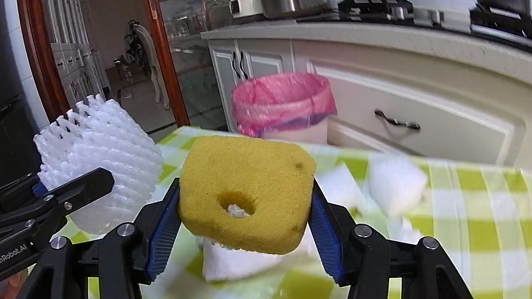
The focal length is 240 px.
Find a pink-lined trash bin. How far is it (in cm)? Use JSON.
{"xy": [291, 106], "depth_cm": 47.5}
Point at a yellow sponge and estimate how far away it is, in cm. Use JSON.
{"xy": [262, 177], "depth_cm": 10.8}
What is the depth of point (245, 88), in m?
0.634
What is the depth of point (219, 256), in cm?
21.9
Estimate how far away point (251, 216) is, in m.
0.098
